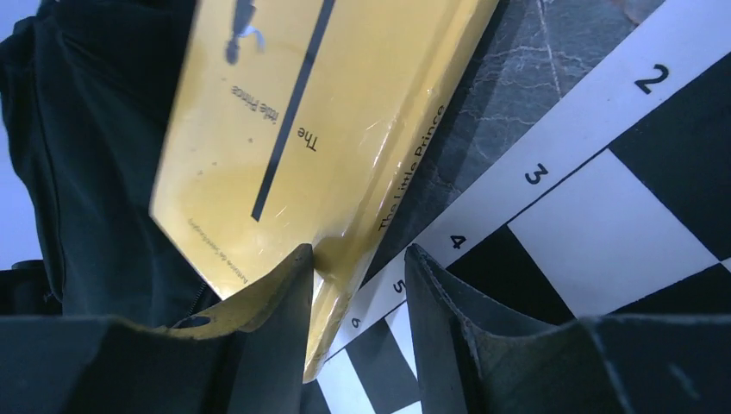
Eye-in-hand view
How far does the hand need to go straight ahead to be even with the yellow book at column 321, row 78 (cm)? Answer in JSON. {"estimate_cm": 5}
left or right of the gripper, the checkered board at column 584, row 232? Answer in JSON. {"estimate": "right"}
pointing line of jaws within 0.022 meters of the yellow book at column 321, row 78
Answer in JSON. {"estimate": false}
